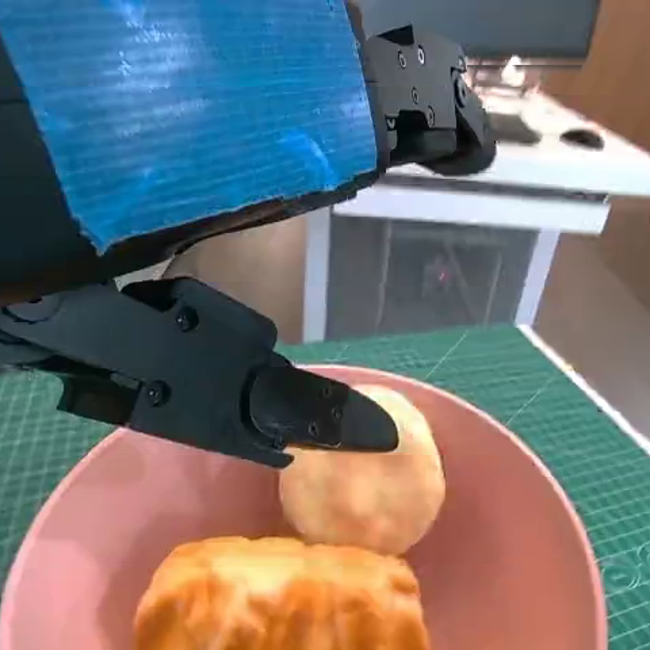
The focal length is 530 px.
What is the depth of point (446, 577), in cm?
24.1
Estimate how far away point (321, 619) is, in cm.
17.4
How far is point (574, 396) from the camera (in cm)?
44.2
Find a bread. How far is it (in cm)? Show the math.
Position in the image: (224, 592)
Edges: (145, 593), (419, 593)
Size in the image = 419 - 145 = 274 px
Actual size ≈ 9.2 cm
Distance = focal length * actual size / size in the image = 530 * 9.2 / 274 = 17.8 cm
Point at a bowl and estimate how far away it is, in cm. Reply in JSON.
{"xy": [504, 565], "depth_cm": 22.3}
